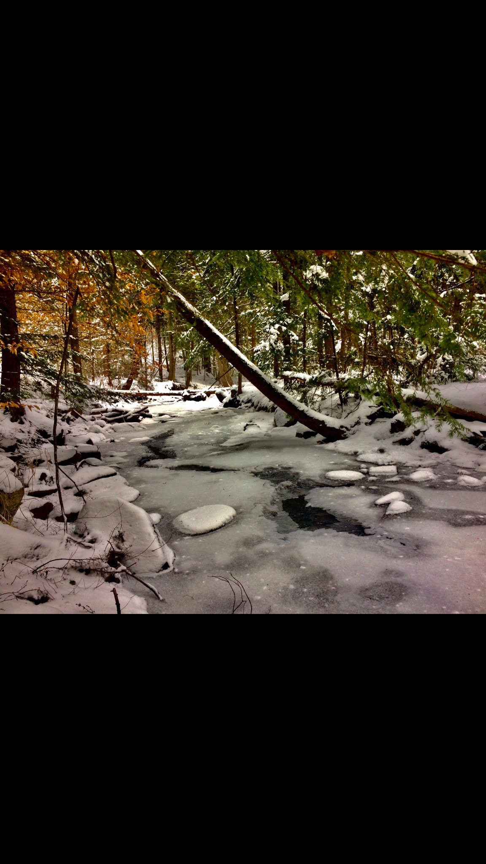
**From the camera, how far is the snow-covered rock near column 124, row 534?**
Around 402.1 centimetres.

